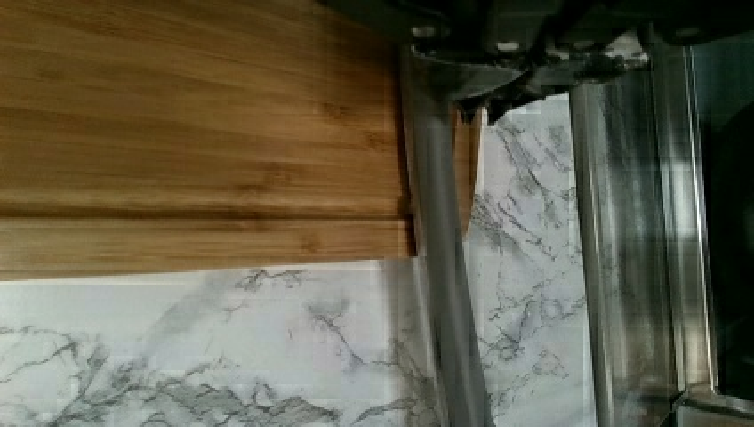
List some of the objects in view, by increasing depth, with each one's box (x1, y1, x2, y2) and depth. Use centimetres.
1. wooden cutting board: [0, 0, 414, 279], 14.7 cm
2. stainless steel sink: [571, 34, 754, 427], 32.4 cm

